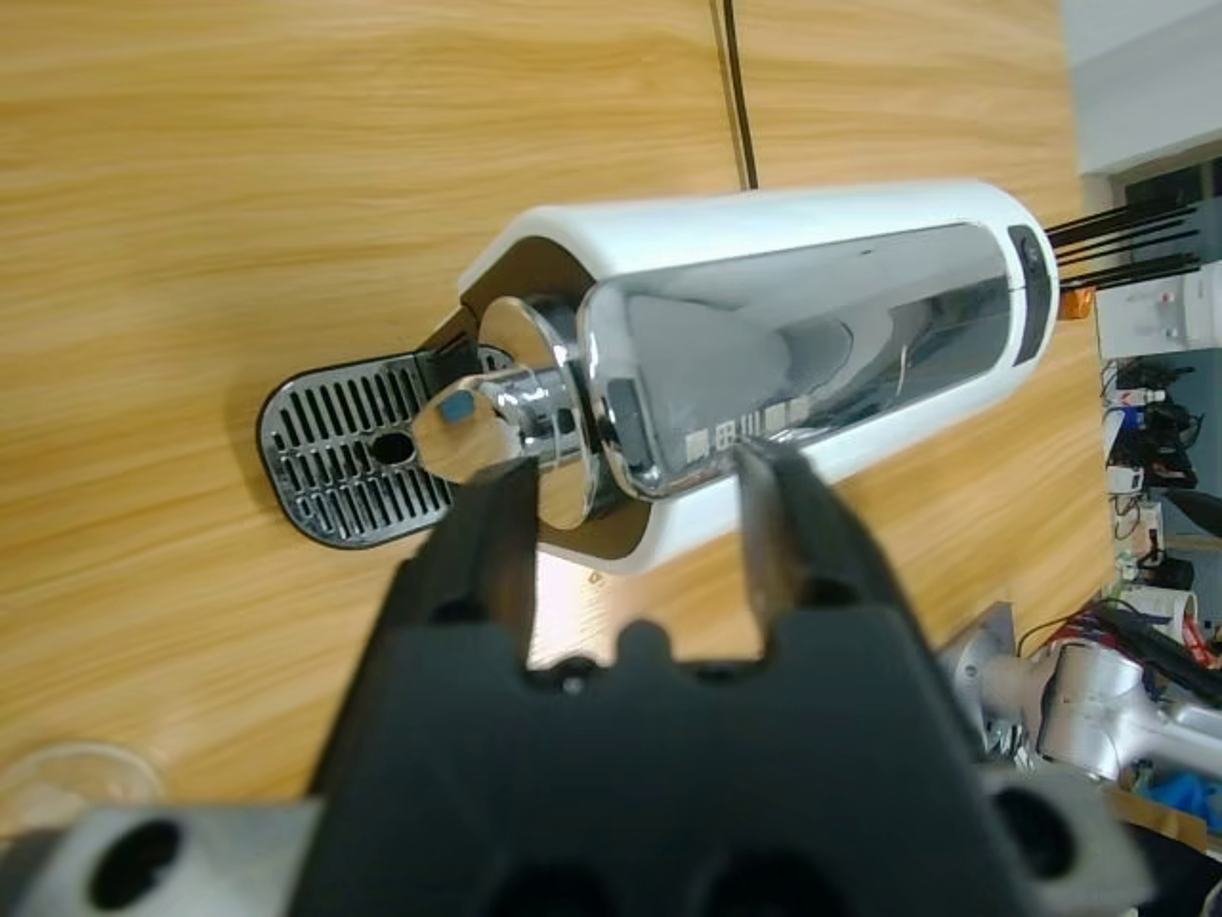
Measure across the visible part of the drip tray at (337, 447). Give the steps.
Real span ≈ 8.3 cm
Opposite edges: (347, 366), (380, 542)
Apparent span = √((380 − 347)² + (542 − 366)²) = 179 px
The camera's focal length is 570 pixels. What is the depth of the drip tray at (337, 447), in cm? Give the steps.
Distance = focal length × real span / apparent span = 570 × 8.3 / 179 = 26.4 cm
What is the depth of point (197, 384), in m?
0.250
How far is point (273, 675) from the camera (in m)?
0.272
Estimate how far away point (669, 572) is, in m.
0.393
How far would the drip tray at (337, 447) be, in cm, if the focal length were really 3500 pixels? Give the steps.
Distance = focal length × real span / apparent span = 3500 × 8.3 / 179 = 162.3 cm
